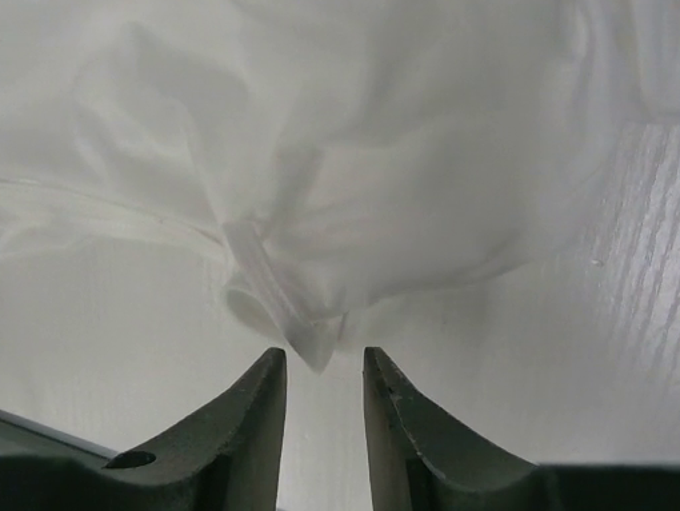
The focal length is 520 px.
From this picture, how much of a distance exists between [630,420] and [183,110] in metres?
0.181

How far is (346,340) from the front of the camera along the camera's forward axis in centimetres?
18.9

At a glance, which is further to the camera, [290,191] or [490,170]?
[290,191]

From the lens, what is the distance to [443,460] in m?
0.073

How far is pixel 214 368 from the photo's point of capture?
21.6cm

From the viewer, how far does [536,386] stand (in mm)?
168

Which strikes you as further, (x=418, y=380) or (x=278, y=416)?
(x=418, y=380)

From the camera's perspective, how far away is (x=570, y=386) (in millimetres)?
164

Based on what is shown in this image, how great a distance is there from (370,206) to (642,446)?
115 mm

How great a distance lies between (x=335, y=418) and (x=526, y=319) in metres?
0.083

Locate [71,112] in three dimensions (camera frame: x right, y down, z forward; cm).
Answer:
(-10.5, -5.6, 20.5)

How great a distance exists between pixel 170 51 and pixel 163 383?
0.137 metres

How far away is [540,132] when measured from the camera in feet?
0.490

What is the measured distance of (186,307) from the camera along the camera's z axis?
21.3 cm

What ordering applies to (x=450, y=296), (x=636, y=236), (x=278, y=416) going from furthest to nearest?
(x=450, y=296), (x=636, y=236), (x=278, y=416)

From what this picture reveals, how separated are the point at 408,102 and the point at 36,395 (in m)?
0.239

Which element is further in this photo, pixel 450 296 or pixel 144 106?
pixel 144 106

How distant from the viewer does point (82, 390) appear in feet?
0.824

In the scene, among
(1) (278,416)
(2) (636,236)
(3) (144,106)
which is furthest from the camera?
(3) (144,106)

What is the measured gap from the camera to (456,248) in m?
0.166

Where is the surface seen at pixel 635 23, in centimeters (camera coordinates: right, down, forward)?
(7.5, -5.9, 13.5)

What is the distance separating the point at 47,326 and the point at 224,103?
148 millimetres

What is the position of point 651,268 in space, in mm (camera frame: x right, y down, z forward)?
(88, 4, 147)
